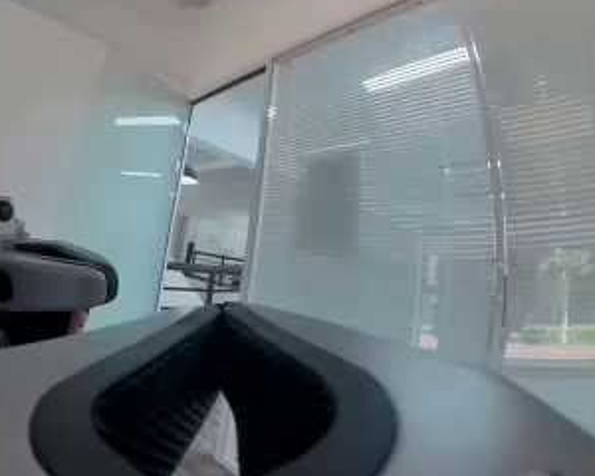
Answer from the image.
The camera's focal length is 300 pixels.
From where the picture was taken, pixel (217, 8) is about 1.9 m away.
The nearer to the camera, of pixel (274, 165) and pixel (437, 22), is pixel (437, 22).
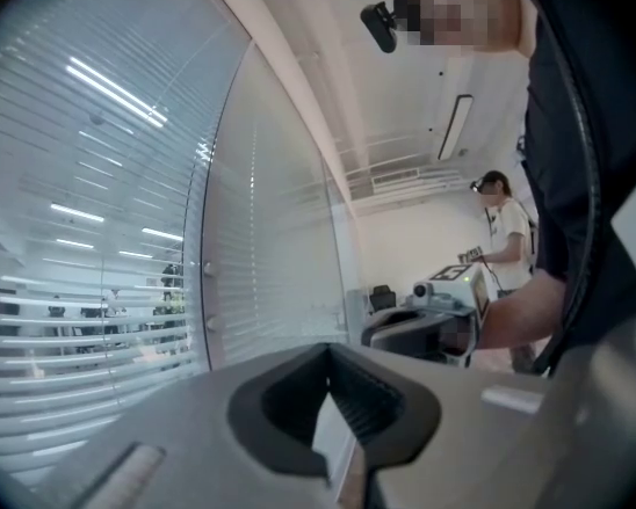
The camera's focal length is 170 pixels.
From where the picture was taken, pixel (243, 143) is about 0.4 m away.
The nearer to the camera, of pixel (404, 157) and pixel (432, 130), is pixel (432, 130).
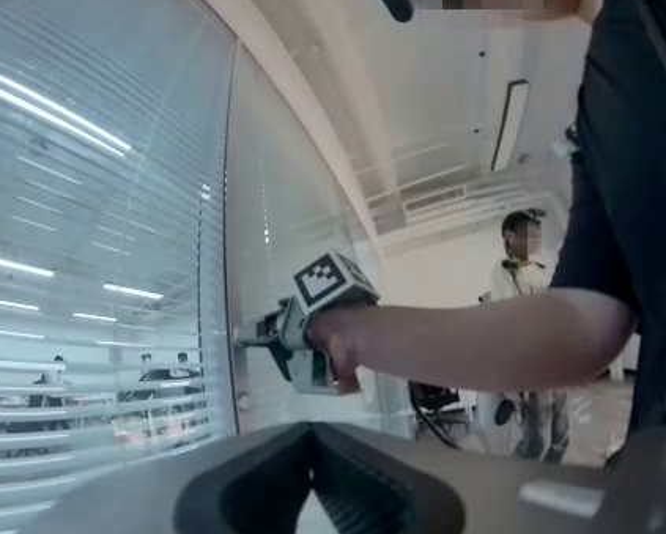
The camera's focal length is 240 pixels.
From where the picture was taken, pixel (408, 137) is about 2.6 m away.
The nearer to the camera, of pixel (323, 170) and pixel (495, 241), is pixel (323, 170).
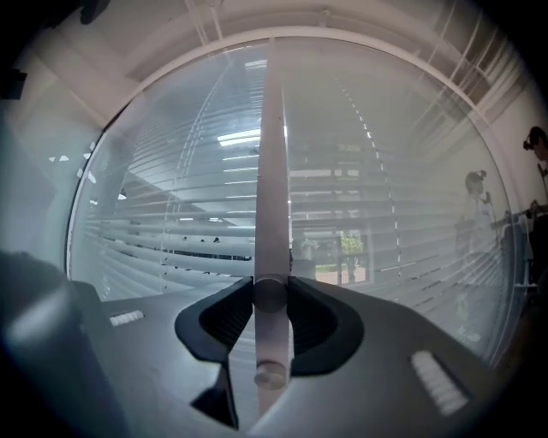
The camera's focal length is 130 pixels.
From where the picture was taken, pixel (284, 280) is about 0.1 m away.
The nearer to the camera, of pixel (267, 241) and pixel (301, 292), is pixel (301, 292).
